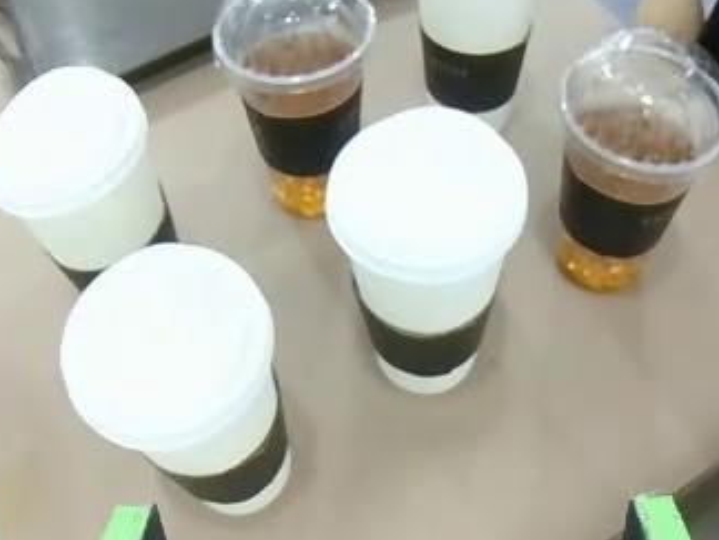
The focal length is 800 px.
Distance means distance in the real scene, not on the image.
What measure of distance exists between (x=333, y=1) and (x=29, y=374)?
304 millimetres

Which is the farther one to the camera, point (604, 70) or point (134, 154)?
point (604, 70)

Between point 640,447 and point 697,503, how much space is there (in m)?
0.050

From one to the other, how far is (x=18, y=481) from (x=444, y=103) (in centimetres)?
38.2

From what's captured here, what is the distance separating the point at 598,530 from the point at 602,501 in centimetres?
1.7

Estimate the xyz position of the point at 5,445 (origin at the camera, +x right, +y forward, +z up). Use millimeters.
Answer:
(-227, 470, -110)

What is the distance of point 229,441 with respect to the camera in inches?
12.80

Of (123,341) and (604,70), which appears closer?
(123,341)

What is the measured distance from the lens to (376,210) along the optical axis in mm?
341

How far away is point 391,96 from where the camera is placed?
60.4cm

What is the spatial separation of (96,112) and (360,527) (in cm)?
26.5

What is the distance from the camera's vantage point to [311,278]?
52.1 cm

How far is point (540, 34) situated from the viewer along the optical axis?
63.4 centimetres

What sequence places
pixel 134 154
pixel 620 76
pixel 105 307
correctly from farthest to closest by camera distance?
pixel 620 76 → pixel 105 307 → pixel 134 154

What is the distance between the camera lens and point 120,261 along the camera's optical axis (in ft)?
1.113

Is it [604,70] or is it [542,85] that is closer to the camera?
[604,70]

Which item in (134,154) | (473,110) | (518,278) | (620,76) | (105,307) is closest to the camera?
(134,154)

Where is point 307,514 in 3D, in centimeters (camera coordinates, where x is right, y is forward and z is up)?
(-3.0, 43.7, -13.7)

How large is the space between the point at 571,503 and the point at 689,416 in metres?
0.093

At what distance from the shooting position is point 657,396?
460mm

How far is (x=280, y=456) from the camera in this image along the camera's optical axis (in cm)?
41.1

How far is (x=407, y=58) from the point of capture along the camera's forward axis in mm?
625

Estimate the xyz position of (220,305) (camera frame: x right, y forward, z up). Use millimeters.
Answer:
(-56, 318, -14)
